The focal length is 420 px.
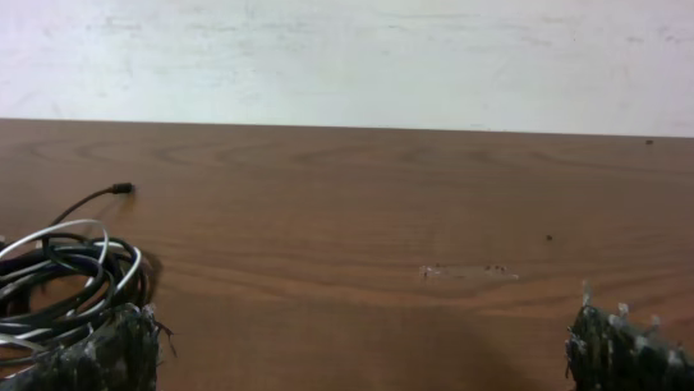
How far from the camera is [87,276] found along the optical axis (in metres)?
0.34

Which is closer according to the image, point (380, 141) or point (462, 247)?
point (462, 247)

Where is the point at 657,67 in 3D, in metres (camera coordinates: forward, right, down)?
(0.509, 0.390, -0.161)

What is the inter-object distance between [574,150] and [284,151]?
1.247 feet

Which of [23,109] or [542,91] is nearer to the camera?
[542,91]

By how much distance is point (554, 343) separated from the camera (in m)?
0.29

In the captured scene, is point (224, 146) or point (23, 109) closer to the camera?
point (224, 146)

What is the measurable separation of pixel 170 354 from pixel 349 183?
0.26 metres

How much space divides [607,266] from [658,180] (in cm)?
19.4

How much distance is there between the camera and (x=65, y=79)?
0.62 m

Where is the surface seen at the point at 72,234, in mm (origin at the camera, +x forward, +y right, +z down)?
(391, -258, 37)

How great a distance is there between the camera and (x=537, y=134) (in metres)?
0.57

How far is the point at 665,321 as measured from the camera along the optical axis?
298 millimetres

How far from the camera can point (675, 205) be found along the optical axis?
0.42 meters

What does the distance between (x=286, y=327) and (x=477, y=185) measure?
27.2cm

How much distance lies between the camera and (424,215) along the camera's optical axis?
42.1cm

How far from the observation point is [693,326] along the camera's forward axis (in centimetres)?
29.4

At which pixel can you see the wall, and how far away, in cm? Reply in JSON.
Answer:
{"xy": [358, 33], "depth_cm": 53.5}
